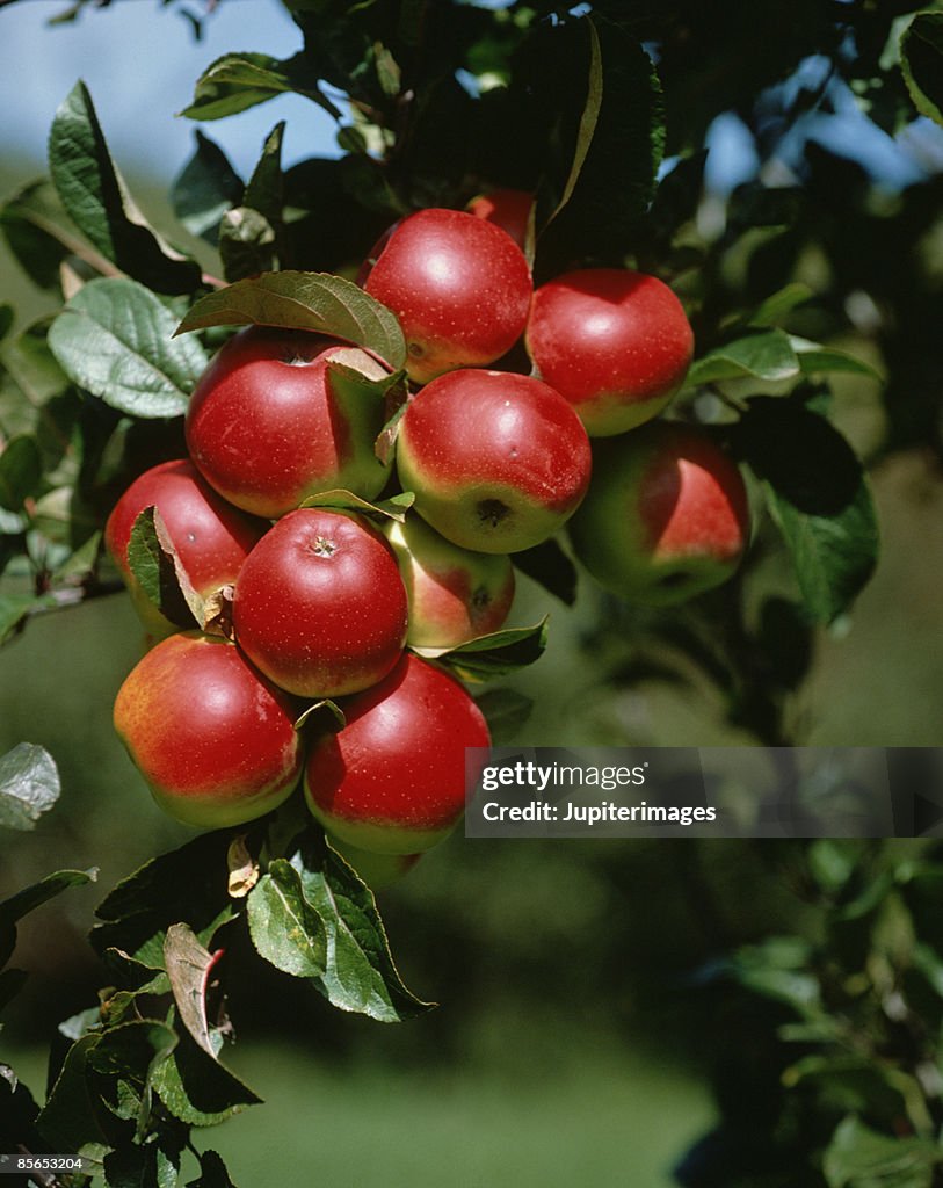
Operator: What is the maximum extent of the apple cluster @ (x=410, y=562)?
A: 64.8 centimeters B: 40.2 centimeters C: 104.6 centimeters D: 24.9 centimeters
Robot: D
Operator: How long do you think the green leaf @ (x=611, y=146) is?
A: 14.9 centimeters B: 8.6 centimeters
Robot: B
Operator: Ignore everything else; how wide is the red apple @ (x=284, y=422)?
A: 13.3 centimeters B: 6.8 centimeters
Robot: B
